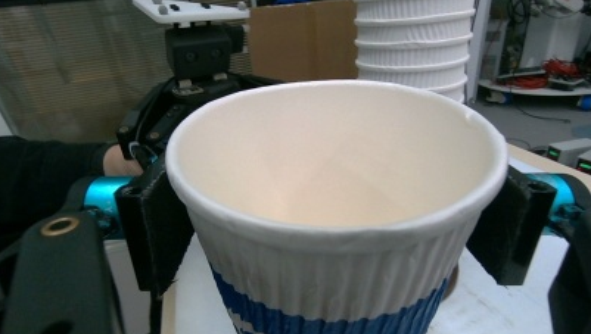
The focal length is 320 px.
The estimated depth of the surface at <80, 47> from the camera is 2061mm.
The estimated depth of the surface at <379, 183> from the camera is 103mm.
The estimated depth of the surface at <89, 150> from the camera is 324mm.
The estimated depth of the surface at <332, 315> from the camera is 62mm.
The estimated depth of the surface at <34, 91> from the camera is 2095mm.
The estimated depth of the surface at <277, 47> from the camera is 1845mm.
